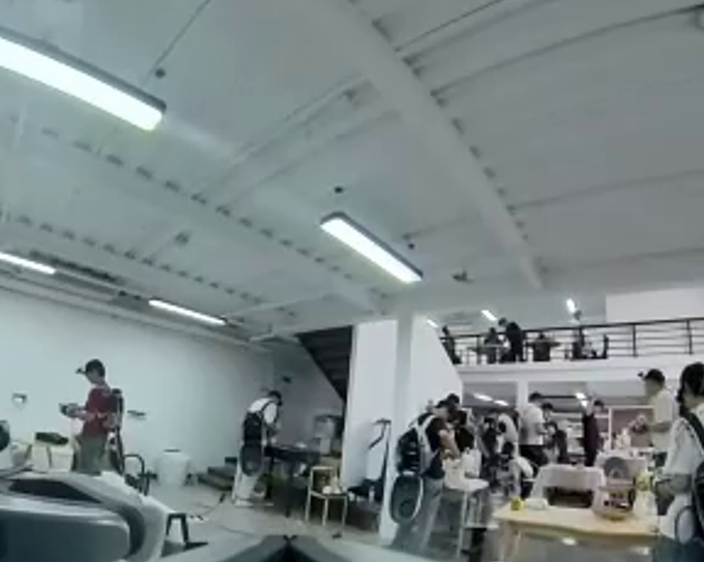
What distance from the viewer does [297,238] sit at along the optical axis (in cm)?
339.1

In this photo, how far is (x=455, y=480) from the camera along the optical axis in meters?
3.168

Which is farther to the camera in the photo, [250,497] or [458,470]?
[250,497]

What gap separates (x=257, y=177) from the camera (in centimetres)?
254.1

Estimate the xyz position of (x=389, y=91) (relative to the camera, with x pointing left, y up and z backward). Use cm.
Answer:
(-18.1, 84.6, -163.7)

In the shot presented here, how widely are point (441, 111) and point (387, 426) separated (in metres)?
3.961

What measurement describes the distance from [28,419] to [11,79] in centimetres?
418.6

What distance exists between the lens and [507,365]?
25.067 feet

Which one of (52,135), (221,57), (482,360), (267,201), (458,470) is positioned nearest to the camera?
(221,57)

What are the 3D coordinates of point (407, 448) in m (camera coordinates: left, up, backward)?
(-0.517, -1.442, -3.016)

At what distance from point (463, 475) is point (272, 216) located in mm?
3017

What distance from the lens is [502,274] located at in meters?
3.793

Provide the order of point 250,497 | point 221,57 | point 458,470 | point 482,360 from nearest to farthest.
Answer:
point 221,57 < point 458,470 < point 250,497 < point 482,360

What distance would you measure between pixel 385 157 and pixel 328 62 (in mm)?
754

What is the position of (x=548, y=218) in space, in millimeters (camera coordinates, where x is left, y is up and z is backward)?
(-1495, 509, -2769)

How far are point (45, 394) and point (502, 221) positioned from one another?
5.441 meters

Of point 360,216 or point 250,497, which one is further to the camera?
point 250,497

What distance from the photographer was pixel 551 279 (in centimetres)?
351.7

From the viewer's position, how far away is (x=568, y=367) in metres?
7.162

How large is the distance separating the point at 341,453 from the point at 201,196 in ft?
12.796

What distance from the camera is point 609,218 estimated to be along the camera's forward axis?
2.632m

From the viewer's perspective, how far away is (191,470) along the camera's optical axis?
478.5 cm
